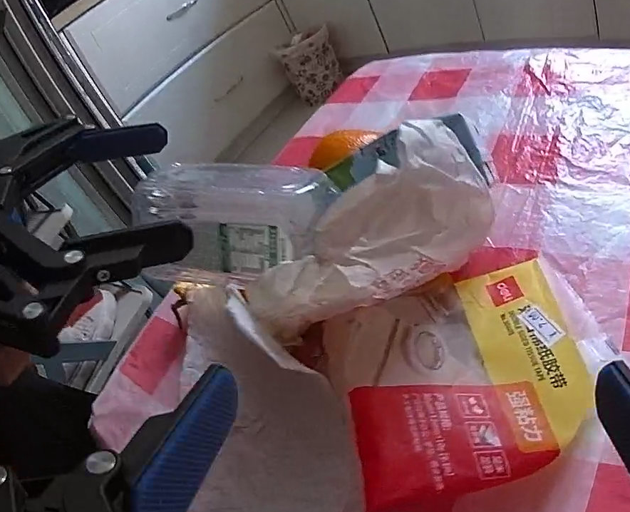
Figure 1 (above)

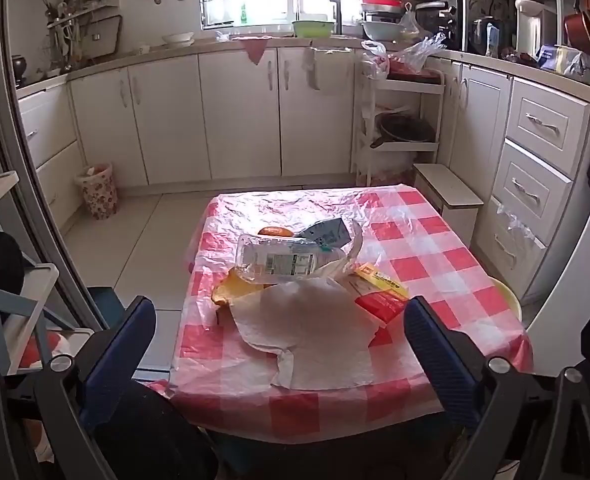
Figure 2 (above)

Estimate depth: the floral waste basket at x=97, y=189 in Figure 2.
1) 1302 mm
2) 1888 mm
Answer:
1
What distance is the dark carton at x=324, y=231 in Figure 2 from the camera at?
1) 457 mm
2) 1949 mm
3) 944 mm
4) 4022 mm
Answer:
1
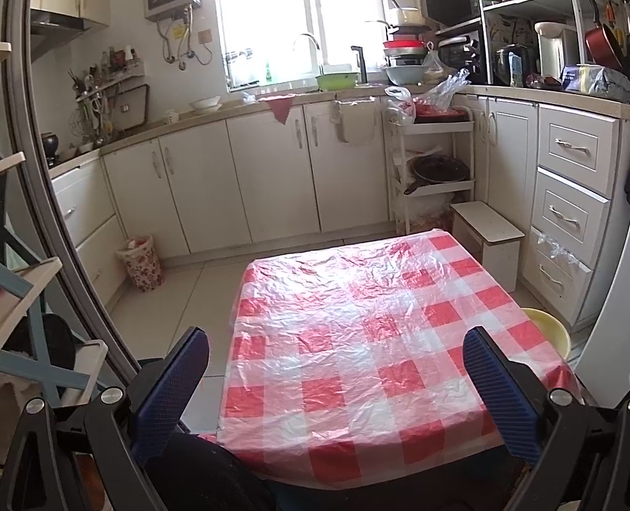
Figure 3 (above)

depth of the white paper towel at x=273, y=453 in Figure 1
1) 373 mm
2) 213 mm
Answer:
2
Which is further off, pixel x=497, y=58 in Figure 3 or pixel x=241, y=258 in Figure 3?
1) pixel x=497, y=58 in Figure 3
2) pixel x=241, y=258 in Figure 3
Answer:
2
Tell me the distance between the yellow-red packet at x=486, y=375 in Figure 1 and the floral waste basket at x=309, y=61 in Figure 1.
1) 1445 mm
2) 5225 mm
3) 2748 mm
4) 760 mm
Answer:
1
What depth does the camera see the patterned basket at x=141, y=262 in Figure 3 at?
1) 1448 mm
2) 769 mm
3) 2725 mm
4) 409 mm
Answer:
1
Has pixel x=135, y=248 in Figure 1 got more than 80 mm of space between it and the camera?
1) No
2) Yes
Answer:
2
